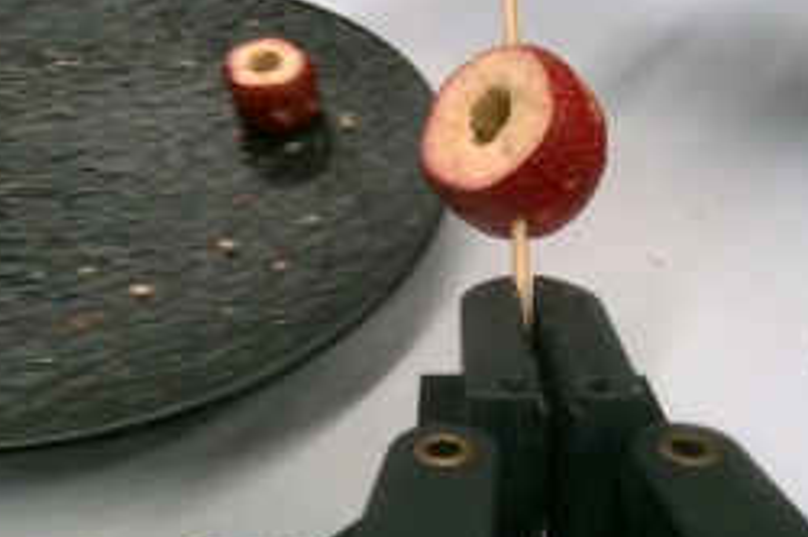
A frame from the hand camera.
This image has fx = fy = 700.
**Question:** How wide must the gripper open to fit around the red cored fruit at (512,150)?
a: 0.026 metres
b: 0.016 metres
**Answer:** a

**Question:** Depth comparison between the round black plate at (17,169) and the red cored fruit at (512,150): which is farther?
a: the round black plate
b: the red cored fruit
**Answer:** a

